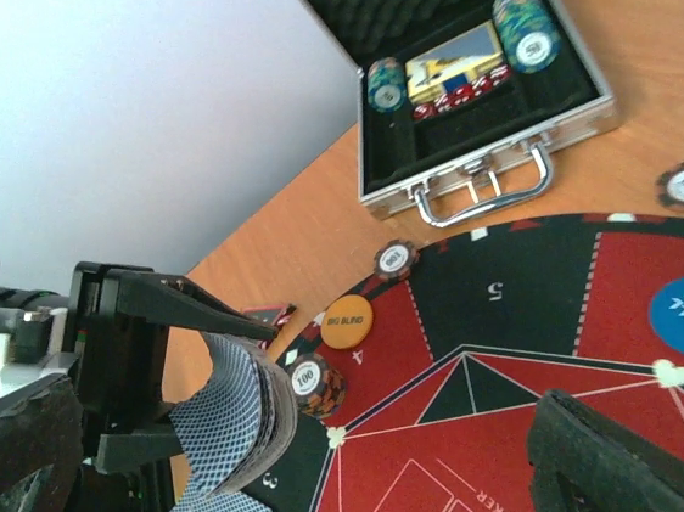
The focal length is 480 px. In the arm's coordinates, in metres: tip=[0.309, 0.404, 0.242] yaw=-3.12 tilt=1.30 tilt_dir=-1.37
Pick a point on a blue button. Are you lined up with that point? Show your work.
Blue button: pixel (671, 305)
Going straight down, the gripper lands: below the image
Error right in the image: about 0.098 m
Error up in the image: about 0.113 m
Image right, in the arm's axes = (cos(yaw), sin(yaw)) = (cos(-3.12), sin(-3.12)) = (-1.000, -0.022)
Image up, in the arm's axes = (-sin(yaw), cos(yaw)) = (0.022, -1.000)
Move = error right * image right + error up * image up = 0.098 * (-1.000, -0.022) + 0.113 * (0.022, -1.000) = (-0.096, -0.115) m
Target = tip + move = (0.309, 0.404) + (-0.096, -0.115) = (0.213, 0.289) m
Distance to move = sqrt((-0.096)^2 + (-0.115)^2) = 0.150 m
Lined up (within 0.02 m)? 0.150 >= 0.02, so no
